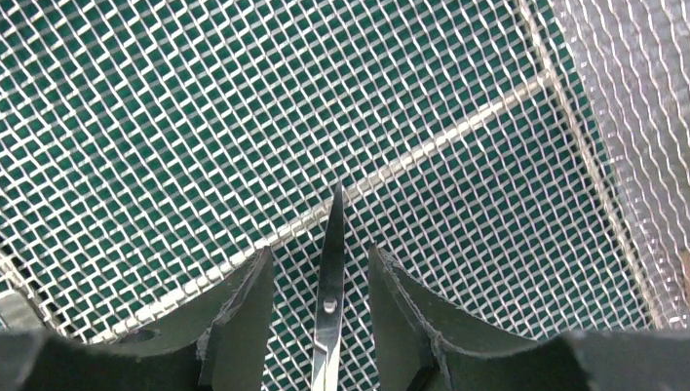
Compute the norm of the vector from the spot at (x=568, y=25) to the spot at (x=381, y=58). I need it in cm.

7.6 cm

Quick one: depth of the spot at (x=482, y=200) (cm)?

17.4 cm

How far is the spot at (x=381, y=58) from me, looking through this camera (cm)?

15.6 cm

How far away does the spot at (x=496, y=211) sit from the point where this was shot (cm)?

17.3 cm

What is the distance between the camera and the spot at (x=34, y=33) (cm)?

13.6 cm

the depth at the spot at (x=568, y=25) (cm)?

16.9 cm

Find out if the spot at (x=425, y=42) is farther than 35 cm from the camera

no

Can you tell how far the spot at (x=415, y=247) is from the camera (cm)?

17.0 cm

